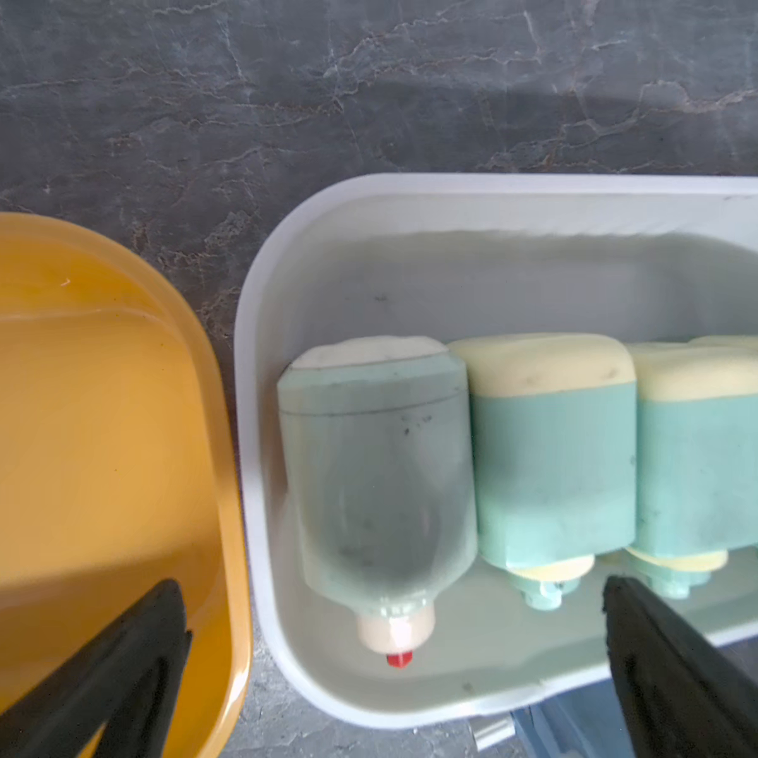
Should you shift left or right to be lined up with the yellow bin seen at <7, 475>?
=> Left!
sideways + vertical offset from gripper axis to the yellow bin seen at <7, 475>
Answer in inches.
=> 5.8 inches left; 0.8 inches down.
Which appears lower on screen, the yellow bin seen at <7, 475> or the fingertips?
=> The fingertips.
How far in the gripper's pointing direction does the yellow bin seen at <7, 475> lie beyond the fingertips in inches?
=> 2.6 inches forward.
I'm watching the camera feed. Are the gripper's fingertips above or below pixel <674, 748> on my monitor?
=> Above.
